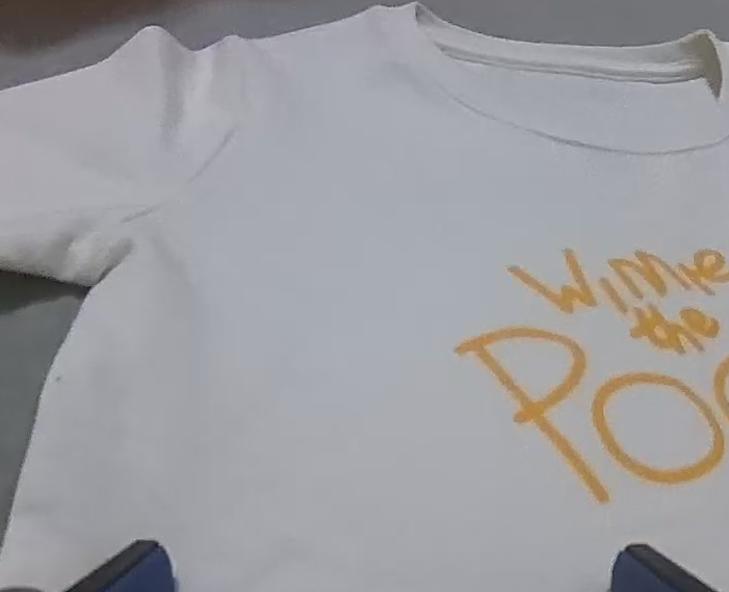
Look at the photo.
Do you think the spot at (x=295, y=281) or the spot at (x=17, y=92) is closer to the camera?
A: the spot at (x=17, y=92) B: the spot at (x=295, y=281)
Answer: B
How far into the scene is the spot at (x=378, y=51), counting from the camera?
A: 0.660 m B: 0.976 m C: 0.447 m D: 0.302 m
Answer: D
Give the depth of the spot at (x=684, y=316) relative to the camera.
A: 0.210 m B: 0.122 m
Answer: A
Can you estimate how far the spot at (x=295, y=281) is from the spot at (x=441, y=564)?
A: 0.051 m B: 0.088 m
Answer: B
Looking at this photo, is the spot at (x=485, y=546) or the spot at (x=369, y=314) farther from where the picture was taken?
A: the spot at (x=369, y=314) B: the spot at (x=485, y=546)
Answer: A
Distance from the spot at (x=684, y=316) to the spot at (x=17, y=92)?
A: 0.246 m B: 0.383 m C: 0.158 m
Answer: A
